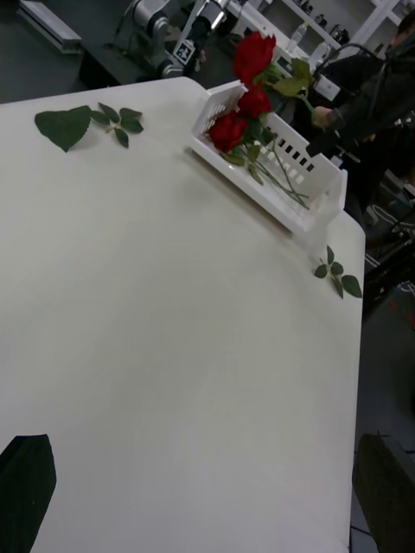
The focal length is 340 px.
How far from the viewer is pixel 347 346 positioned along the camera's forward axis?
2.061 feet

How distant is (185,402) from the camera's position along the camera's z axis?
1.260ft

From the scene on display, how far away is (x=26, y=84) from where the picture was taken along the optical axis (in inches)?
73.71

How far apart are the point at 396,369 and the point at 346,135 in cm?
215.9

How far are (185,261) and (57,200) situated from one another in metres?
0.199

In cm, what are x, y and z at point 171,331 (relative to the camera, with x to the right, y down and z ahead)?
(-4.3, 7.0, 43.2)

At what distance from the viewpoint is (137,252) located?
48.1 cm

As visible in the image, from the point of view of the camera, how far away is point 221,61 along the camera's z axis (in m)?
4.006

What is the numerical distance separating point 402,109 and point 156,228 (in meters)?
0.456

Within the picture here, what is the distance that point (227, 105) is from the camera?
82.5 centimetres

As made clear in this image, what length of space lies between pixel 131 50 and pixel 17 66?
722 millimetres

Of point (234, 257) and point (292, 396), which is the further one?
point (234, 257)

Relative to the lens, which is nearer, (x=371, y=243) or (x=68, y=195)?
(x=68, y=195)

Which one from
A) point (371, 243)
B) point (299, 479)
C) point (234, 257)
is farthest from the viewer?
point (371, 243)

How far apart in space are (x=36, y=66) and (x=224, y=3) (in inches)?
45.52

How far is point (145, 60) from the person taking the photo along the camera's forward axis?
7.042 feet

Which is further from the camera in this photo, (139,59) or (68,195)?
(139,59)

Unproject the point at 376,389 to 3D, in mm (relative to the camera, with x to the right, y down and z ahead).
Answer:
(1028, 680, 2027)

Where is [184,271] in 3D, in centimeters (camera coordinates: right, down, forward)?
(-3.2, -0.7, 50.9)

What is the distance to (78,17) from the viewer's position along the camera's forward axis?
8.842 feet

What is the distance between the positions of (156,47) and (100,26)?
4.103 feet

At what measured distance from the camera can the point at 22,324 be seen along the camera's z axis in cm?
33.8

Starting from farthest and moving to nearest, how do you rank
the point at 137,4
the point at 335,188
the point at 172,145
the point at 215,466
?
1. the point at 137,4
2. the point at 335,188
3. the point at 172,145
4. the point at 215,466
